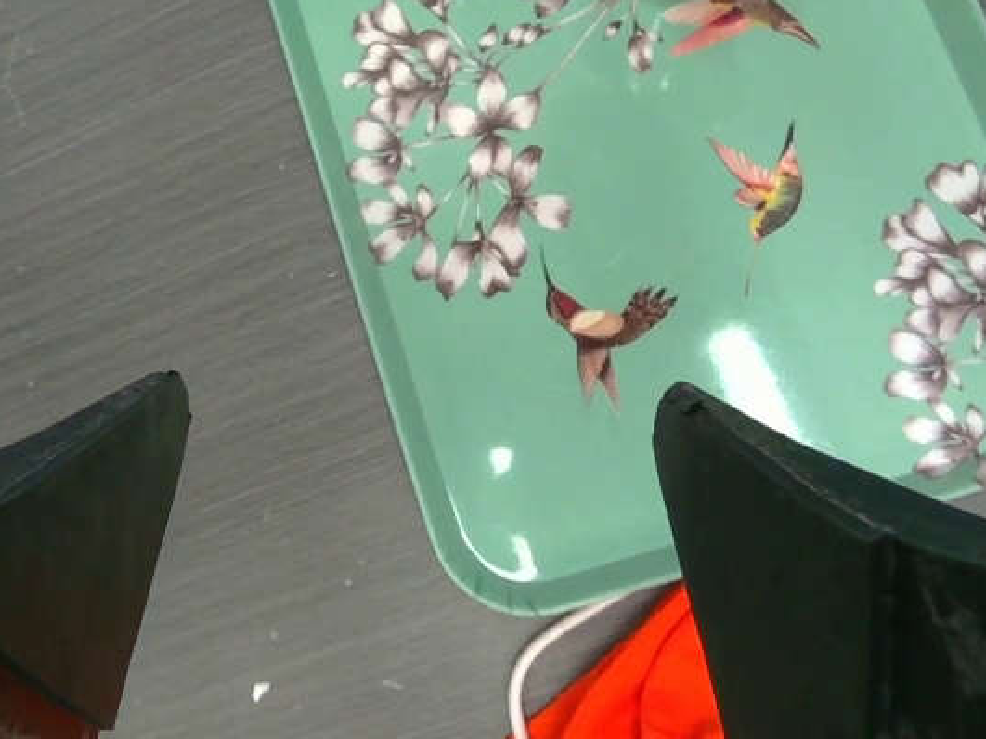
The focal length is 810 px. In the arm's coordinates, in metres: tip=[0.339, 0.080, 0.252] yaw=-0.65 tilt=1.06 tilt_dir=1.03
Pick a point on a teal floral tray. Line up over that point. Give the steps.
Teal floral tray: at (843, 405)
Going straight down, the gripper lands at: (511, 427)
Gap right in the picture ~ 0.148 m
Gap up in the picture ~ 0.010 m
Picture right, in the arm's axes = (cos(yaw), sin(yaw)) = (cos(-0.65), sin(-0.65)) = (0.796, -0.605)
Picture up, in the arm's axes = (-sin(yaw), cos(yaw)) = (0.605, 0.796)
Move = gap right * picture right + gap up * picture up = 0.148 * (0.796, -0.605) + 0.010 * (0.605, 0.796) = (0.124, -0.082) m
Goal = tip + move = (0.339, 0.080) + (0.124, -0.082) = (0.463, -0.002) m
Length of the move = sqrt(0.124**2 + (-0.082)**2) = 0.149 m
Lined up to begin with (within 0.02 m)? 0.149 >= 0.02, so no
